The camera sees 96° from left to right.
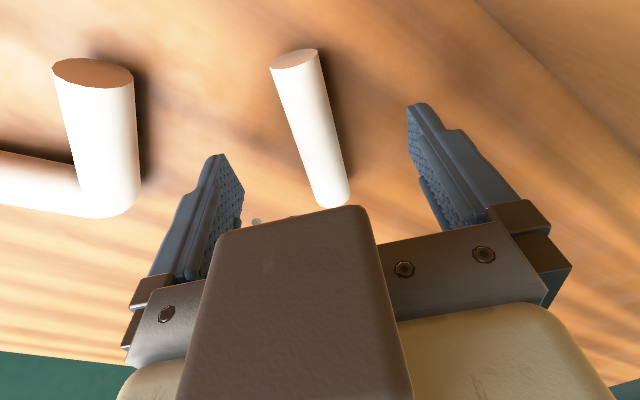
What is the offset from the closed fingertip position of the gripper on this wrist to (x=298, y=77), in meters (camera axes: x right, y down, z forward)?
(-0.009, -0.030, -0.024)

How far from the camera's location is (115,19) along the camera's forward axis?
5.25 inches

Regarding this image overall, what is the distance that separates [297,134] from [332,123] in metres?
0.020

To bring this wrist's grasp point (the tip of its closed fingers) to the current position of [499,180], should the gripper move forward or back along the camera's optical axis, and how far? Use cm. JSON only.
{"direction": "back", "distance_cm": 6.4}

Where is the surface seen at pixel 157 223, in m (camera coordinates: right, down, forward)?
(-0.124, 0.018, 0.222)

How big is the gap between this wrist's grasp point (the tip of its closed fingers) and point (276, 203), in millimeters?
73

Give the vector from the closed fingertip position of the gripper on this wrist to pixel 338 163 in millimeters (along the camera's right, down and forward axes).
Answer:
(12, 4, 14)

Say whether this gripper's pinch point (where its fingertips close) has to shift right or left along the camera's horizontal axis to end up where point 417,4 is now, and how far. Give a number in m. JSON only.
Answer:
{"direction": "right", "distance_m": 0.047}

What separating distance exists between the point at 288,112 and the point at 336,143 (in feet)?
0.107

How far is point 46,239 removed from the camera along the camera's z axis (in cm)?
22.7

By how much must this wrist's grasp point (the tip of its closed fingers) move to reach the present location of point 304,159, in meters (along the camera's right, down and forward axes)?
(-0.008, 0.002, 0.012)

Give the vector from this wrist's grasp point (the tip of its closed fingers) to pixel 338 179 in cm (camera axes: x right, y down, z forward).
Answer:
(1.2, 1.3, 2.0)

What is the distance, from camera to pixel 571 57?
10.5 centimetres

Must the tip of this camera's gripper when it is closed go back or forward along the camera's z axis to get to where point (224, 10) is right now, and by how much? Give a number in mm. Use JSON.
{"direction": "back", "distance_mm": 23}

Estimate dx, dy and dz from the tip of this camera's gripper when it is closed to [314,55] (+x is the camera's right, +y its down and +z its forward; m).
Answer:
(-0.001, -0.041, -0.023)

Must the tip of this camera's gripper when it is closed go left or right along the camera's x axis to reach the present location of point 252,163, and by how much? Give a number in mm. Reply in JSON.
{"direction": "left", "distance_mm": 43}

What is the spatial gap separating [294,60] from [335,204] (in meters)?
0.088

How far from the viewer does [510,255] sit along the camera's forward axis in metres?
0.064

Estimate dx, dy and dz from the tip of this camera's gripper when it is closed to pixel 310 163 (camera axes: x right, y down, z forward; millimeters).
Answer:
(-4, 5, 11)

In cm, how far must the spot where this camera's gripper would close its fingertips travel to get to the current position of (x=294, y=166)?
4.1
